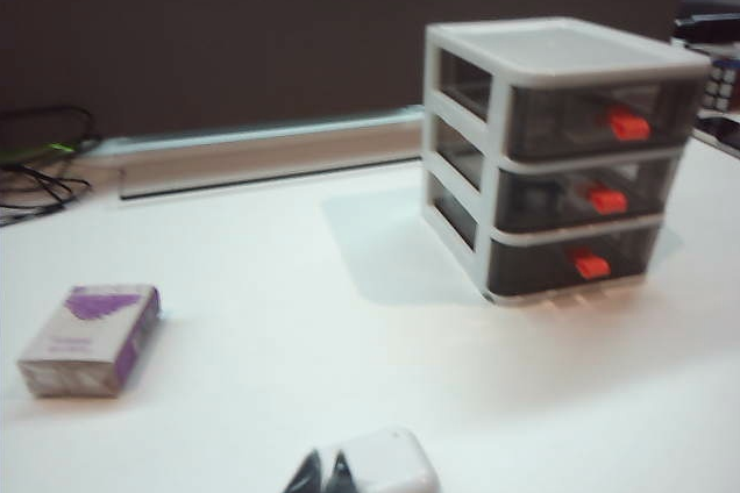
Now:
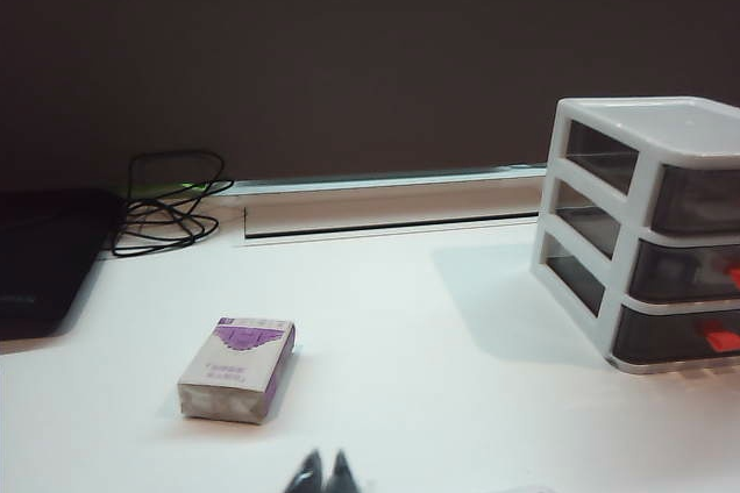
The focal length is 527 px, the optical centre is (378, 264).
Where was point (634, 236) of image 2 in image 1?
[495, 166]
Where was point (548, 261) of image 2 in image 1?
[435, 201]
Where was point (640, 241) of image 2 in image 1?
[500, 171]
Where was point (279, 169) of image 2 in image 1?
[160, 123]
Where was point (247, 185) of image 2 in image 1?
[125, 142]
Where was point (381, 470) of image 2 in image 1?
[244, 429]
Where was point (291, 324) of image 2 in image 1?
[152, 288]
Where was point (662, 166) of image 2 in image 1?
[512, 89]
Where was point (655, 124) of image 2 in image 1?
[514, 49]
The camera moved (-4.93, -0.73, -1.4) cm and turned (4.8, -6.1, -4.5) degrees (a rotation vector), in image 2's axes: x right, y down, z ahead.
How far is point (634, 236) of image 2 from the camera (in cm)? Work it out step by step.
Match in image 1: (495, 166)
Lens distortion: small
Corrected for the turn = (495, 166) rotated by (-4.8, 6.1, 4.5) degrees = (560, 221)
Shift in x = 560 − 634 = -74 px
Pixels from centre = 560 − 378 = 182 px
Depth = (focal length × move right − pixels from centre × move ahead) / shift = (527 × (-4.93) − 182 × (-1.4)) / (-74) = (-2598.11 − (-254.8)) / (-74) = -2343.31 / (-74) = 31.7 cm
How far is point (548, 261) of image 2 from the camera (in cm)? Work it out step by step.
Match in image 1: (435, 201)
Lens distortion: small
Corrected for the turn = (435, 201) rotated by (-4.8, 6.1, 4.5) degrees = (495, 252)
Shift in x = 495 − 548 = -53 px
Pixels from centre = 495 − 378 = 117 px
Depth = (focal length × move right − pixels from centre × move ahead) / shift = (527 × (-4.93) − 117 × (-1.4)) / (-53) = (-2598.11 − (-163.8)) / (-53) = -2434.31 / (-53) = 45.9 cm
